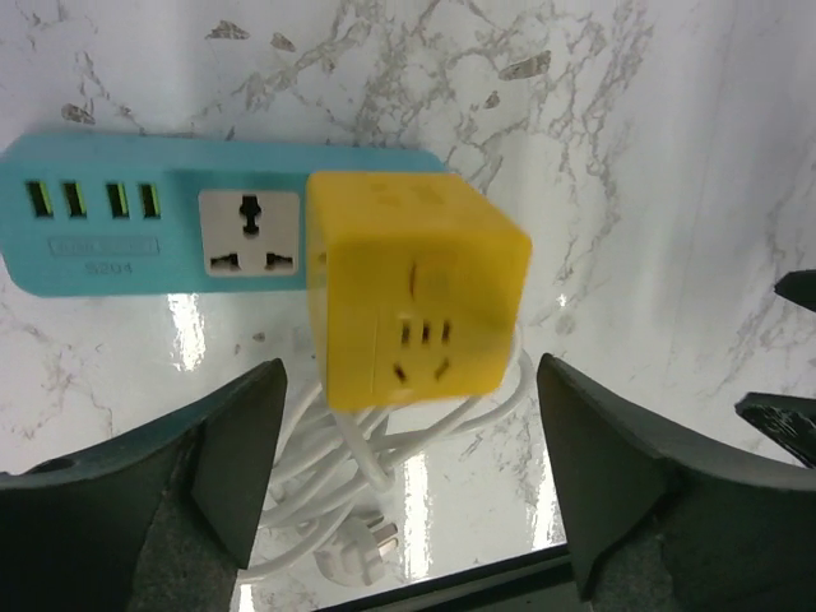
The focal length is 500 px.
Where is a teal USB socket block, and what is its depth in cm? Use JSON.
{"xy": [109, 216], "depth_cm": 16.1}
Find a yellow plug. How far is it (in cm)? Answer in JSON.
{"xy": [417, 264], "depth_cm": 13.2}
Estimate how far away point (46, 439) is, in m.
0.22
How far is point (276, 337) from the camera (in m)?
0.23
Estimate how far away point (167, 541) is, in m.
0.08
